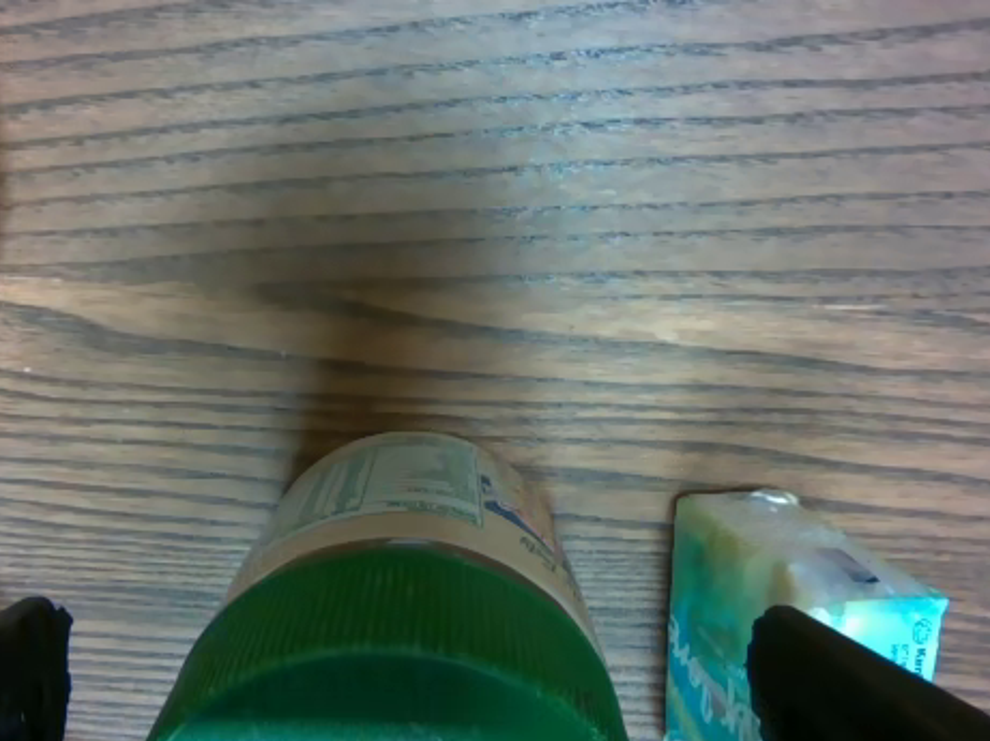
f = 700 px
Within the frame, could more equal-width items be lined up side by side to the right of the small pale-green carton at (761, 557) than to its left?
No
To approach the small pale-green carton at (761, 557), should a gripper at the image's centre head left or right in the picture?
Right
